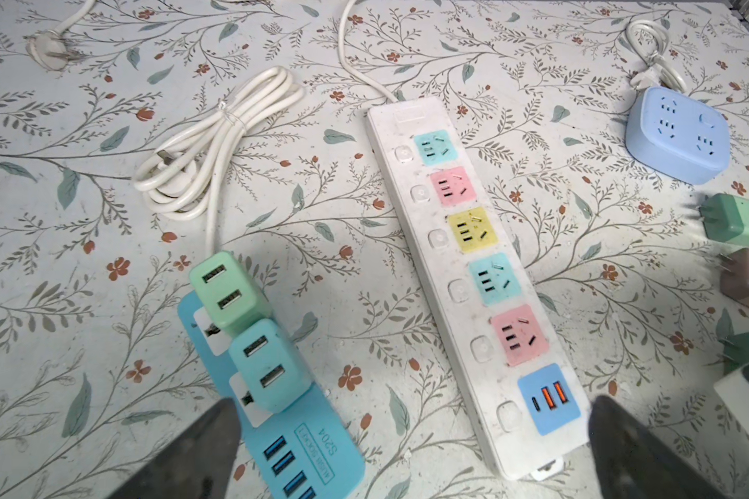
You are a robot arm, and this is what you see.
> A robot must accept the correct claim about distance to the camera. Which does it accept: the blue power strip near [309, 461] is nearer or the green plug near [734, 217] is nearer?
A: the blue power strip is nearer B: the green plug is nearer
A
> Seen through the back of a slide of this image, which side holds the green plug, left or right?
A: right B: left
B
> In the image, which direction should the white power strip near [518, 382] be nudged to increase its distance from the green plug, left or right?
A: right B: left
B
> Which way does the blue power strip near [309, 461] slide in the picture if it's pulled toward the white power strip near [518, 382], right or left?
A: right B: left
A
